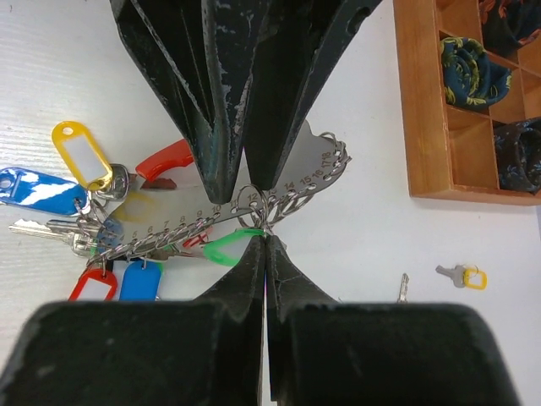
[request] What does the yellow tag at 73,141 measure lengthwise?
[reply] About 1.9 inches
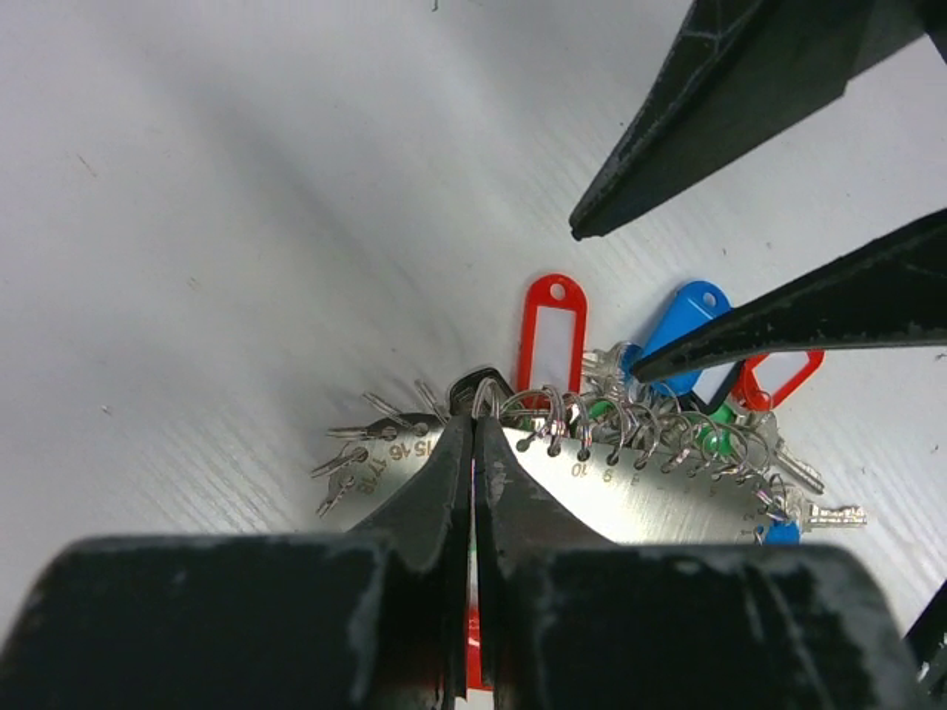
[request] What does the red tag at 557,309 measure lengthwise?
[reply] About 1.5 inches
